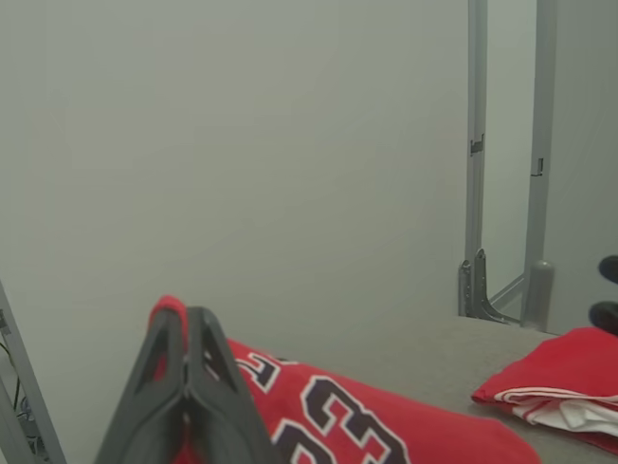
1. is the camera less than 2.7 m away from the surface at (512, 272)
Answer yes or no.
yes
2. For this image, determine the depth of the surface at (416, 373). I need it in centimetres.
59.4 cm
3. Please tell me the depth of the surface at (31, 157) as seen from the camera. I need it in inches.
19.7 in
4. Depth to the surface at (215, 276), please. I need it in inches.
28.1 in
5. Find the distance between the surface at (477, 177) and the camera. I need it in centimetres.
117.0 cm
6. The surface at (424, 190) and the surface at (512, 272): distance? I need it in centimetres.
43.1 cm
